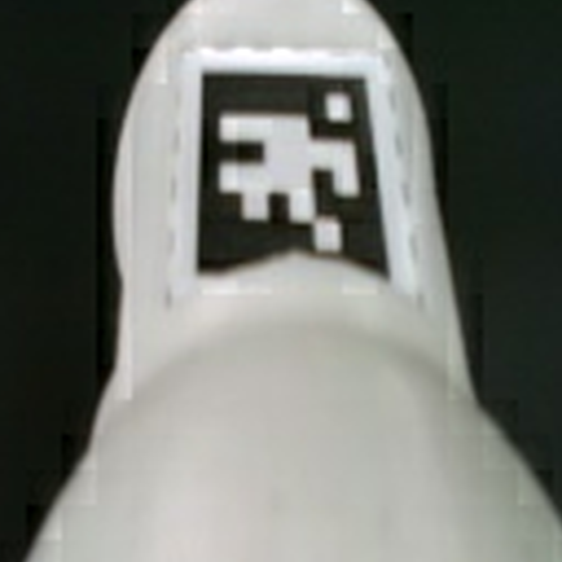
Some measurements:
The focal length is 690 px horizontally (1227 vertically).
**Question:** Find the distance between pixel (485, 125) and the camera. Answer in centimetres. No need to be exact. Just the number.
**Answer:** 22

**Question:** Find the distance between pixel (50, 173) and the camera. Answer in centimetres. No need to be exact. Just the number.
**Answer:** 18

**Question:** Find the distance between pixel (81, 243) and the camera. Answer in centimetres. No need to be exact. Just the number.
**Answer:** 17

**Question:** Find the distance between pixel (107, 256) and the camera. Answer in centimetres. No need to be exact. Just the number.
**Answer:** 18

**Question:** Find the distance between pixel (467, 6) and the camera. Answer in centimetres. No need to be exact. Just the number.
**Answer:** 24

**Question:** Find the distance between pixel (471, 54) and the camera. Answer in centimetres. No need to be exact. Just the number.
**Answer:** 23

